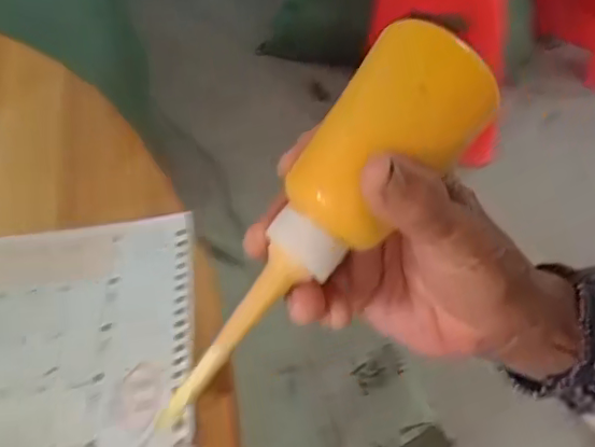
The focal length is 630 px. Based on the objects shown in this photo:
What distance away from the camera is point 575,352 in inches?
11.63

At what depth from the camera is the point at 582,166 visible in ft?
5.156

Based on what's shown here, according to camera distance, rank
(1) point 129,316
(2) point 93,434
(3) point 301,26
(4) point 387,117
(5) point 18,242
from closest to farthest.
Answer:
1. (4) point 387,117
2. (2) point 93,434
3. (1) point 129,316
4. (5) point 18,242
5. (3) point 301,26

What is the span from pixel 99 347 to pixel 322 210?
146 millimetres

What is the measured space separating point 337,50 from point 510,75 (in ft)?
1.540

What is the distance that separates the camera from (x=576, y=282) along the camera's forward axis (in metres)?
0.292

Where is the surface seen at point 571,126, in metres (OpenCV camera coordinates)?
(0.688, -0.243, 1.579)

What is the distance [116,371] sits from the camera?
0.971ft

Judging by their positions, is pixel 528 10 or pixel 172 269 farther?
pixel 528 10

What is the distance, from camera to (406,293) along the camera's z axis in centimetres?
28.2

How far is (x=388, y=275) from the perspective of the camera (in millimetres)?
282

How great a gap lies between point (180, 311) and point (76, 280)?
0.064m

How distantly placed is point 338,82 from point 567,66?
72.8cm

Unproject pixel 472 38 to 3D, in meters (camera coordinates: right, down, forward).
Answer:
(0.383, -0.405, 1.370)

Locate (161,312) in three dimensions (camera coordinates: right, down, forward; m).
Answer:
(-0.070, 0.046, 0.326)

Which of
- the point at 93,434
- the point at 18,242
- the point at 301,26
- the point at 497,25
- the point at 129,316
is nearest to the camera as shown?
the point at 93,434

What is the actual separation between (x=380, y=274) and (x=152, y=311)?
0.404 ft

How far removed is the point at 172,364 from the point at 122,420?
34mm

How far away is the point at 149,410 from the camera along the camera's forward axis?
27.8 cm

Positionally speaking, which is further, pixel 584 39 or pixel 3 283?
pixel 584 39

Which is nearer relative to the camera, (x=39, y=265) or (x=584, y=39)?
(x=39, y=265)

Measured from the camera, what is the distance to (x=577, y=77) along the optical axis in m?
1.700

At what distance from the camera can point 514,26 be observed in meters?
1.602
